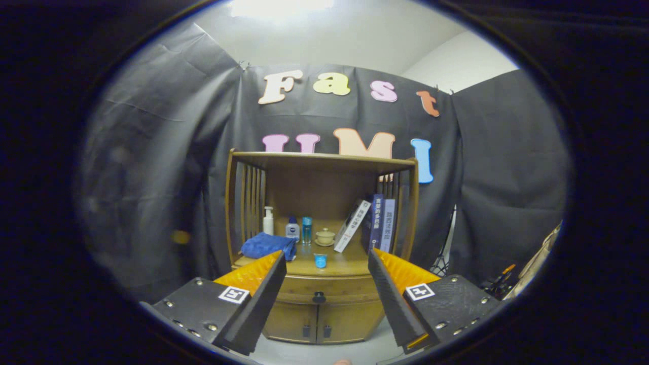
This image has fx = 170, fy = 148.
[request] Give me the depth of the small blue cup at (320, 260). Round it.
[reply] 0.47 metres.
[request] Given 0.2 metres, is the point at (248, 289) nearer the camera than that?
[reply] Yes.
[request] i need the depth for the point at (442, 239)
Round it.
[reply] 0.97 metres.
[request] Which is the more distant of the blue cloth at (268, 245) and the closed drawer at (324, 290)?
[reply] The blue cloth.
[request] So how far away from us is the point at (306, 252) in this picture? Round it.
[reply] 0.60 metres.
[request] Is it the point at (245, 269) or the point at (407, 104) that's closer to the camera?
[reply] The point at (245, 269).
